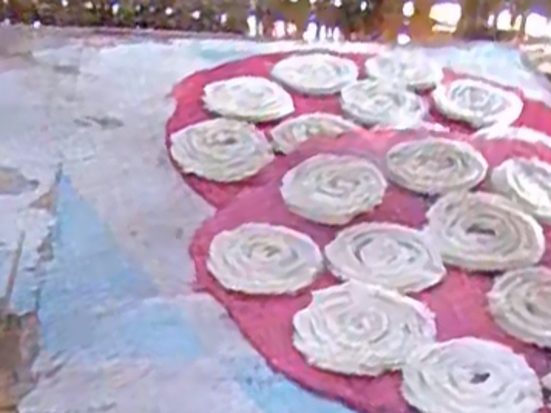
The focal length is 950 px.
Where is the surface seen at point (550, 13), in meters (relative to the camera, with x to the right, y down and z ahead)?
(0.347, -0.245, 1.181)

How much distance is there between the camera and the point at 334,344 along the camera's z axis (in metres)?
0.555

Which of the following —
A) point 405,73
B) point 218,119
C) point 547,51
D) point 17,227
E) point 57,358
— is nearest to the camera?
point 57,358

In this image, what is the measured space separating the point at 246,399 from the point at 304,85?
438 mm

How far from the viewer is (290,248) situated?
24.84 inches

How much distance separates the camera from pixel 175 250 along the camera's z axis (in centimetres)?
63.6

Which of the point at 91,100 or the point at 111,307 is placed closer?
the point at 111,307

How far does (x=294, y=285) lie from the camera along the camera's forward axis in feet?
1.969

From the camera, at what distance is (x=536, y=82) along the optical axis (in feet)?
2.949

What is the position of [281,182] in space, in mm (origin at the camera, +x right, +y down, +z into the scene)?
(5, -18, 698)

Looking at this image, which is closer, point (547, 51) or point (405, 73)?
point (405, 73)

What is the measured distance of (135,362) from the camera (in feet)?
1.761

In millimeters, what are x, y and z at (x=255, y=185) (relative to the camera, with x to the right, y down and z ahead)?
(-15, -15, 703)

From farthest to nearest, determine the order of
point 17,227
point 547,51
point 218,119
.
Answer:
point 547,51 > point 218,119 > point 17,227

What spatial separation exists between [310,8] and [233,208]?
1.916ft

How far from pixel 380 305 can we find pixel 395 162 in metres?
0.169

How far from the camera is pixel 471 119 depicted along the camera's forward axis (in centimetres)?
81.0

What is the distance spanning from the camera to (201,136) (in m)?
0.755

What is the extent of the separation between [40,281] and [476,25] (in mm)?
772

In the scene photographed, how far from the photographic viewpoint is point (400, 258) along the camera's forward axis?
630mm

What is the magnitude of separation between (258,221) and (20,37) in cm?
36.6

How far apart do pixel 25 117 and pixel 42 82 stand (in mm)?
72

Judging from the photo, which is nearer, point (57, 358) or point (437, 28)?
point (57, 358)
